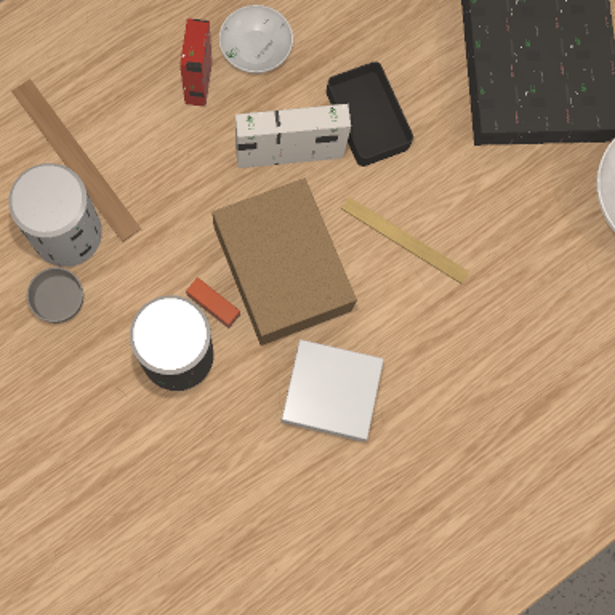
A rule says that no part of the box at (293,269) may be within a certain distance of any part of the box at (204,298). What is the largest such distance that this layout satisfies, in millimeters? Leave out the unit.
8

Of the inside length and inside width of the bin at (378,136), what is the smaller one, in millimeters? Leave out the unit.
58

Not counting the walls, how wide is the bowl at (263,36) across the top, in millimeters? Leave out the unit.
77

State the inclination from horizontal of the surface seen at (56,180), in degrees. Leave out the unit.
0

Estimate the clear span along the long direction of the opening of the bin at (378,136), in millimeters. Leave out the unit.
96

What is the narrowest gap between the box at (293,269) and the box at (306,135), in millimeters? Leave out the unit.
36

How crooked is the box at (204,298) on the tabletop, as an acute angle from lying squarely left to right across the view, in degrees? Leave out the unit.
38

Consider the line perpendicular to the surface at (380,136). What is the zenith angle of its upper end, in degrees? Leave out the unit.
0

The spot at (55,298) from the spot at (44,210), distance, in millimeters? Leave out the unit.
121

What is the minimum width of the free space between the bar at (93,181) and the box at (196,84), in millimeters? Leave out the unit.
119

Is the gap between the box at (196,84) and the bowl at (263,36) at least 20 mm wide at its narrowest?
No

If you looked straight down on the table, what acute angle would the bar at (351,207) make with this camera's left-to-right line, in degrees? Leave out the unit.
33

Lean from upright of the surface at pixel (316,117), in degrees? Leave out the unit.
90

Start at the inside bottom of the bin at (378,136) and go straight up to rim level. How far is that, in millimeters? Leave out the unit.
21

